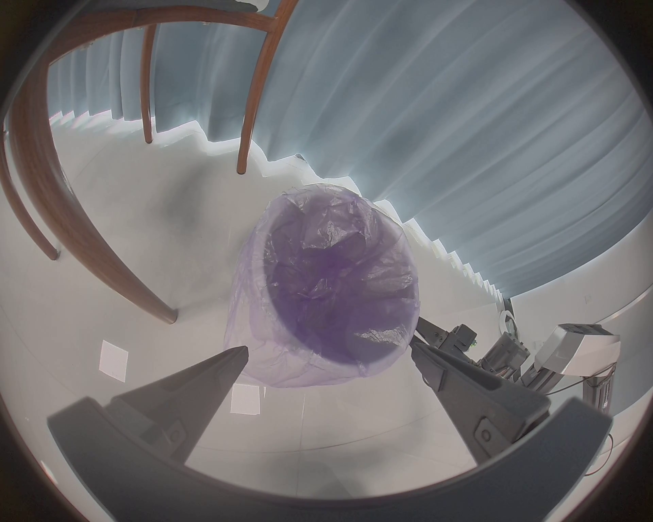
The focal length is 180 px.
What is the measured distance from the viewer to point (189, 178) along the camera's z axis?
383 mm

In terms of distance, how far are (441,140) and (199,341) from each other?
2.658 feet

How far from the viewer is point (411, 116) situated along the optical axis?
41.8 centimetres

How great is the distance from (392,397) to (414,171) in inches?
28.88

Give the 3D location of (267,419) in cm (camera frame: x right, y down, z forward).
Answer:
(-13.0, 34.3, 29.6)

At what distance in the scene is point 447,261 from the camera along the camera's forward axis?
0.915 m

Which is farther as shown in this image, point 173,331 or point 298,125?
point 298,125

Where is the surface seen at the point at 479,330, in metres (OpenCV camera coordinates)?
(0.963, 0.424, 0.847)

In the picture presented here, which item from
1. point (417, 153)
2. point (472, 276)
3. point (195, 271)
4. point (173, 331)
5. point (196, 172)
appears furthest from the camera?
point (472, 276)

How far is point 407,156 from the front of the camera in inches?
20.39

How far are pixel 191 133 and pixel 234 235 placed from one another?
45.8 cm

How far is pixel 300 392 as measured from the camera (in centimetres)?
35.3

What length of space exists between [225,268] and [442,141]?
0.693 metres

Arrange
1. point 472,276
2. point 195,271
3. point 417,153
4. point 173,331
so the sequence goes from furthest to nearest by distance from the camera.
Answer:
point 472,276, point 417,153, point 195,271, point 173,331

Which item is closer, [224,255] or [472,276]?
[224,255]

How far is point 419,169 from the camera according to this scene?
1.701 feet

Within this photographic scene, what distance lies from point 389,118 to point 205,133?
562mm

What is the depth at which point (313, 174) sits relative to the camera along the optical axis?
628mm

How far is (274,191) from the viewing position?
504 mm

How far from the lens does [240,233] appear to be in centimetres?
40.5

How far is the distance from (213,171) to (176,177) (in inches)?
4.26

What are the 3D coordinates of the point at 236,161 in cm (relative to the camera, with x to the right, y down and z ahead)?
(-28.8, -32.5, 47.8)

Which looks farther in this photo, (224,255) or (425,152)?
(425,152)
